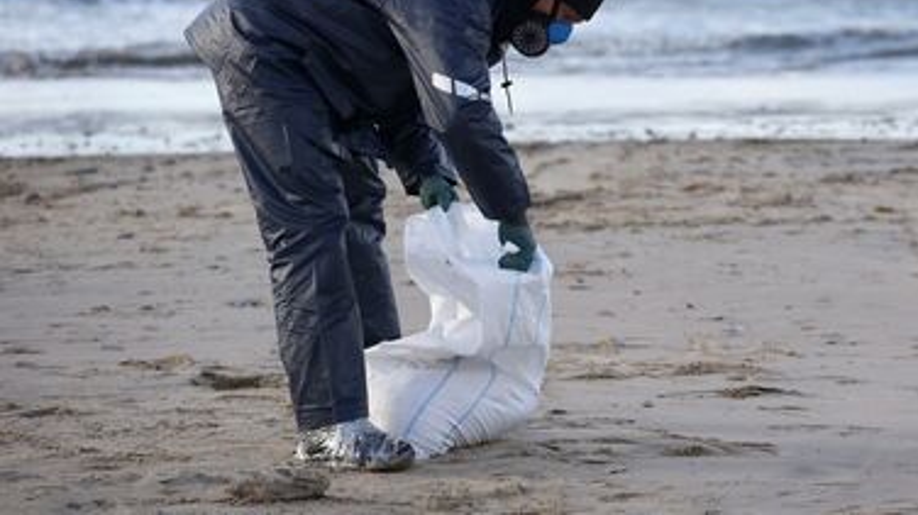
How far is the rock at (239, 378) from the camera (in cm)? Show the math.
Edges: (194, 374), (276, 386)
Physical size ≈ 21.2 cm
Size in pixels = √((276 - 194)² + (386 - 374)²) = 83 px
Focal length ≈ 4380 px
Depth = focal length · physical size / size in pixels = 4380 · 21.2 / 83 = 1118.7 cm
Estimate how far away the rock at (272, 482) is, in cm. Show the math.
Edges: (228, 488), (329, 484)
Physical size ≈ 20.6 cm
Size in pixels = √((329 - 228)² + (488 - 484)²) = 101 px
Depth = focal length · physical size / size in pixels = 4380 · 20.6 / 101 = 893.3 cm
